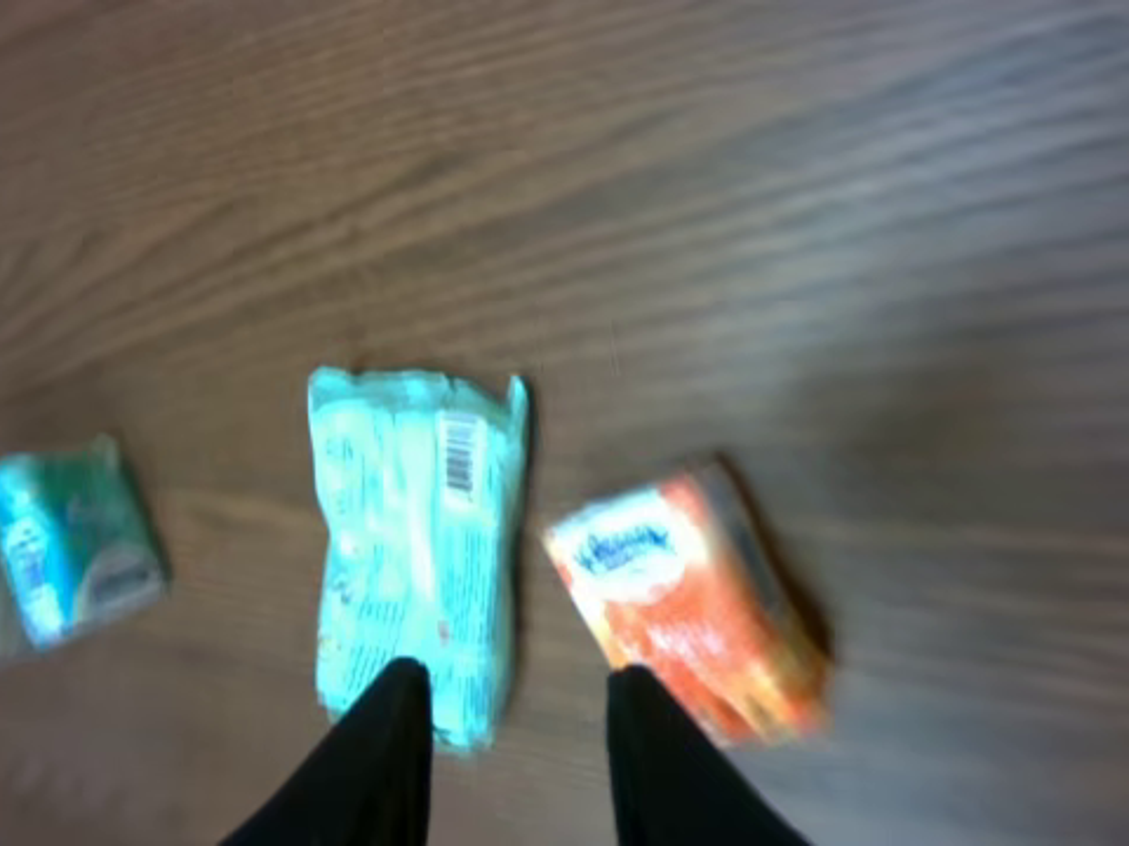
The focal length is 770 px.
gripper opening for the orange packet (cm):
5.3
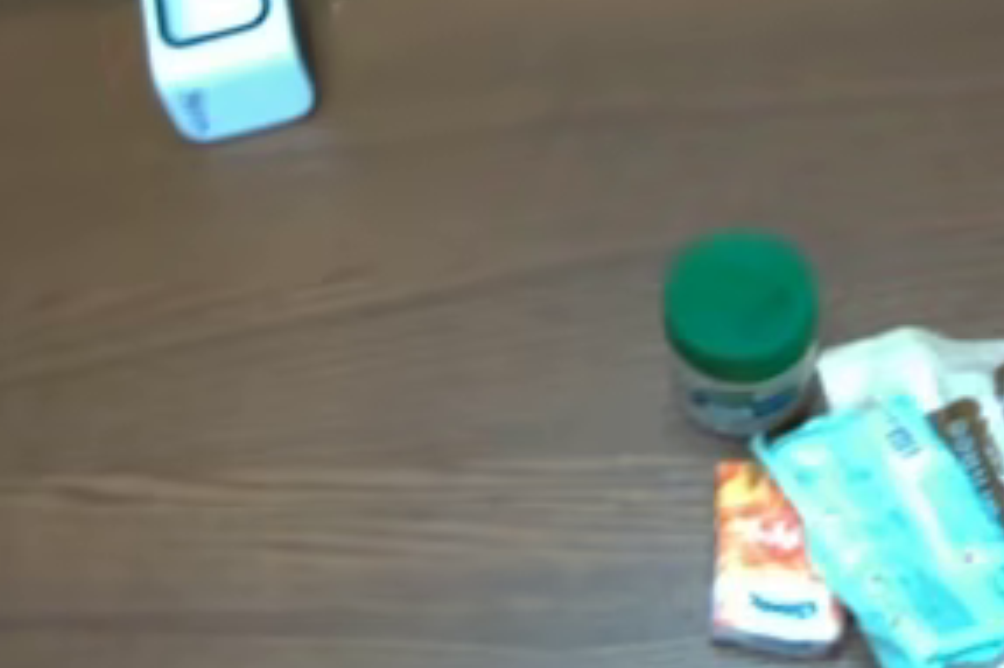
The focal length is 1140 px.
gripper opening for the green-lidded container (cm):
6.2
